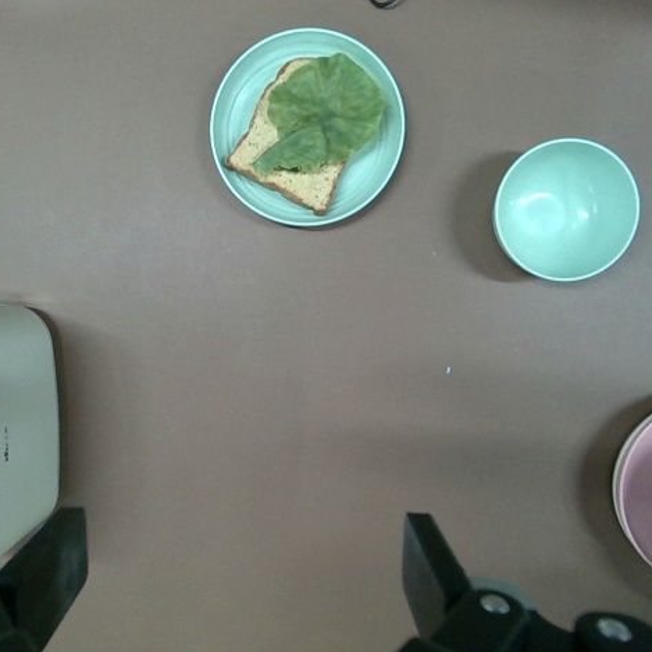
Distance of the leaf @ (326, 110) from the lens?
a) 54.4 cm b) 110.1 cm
a) 54.4 cm

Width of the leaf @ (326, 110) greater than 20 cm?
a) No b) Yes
a) No

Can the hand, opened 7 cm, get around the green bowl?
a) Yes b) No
b) No

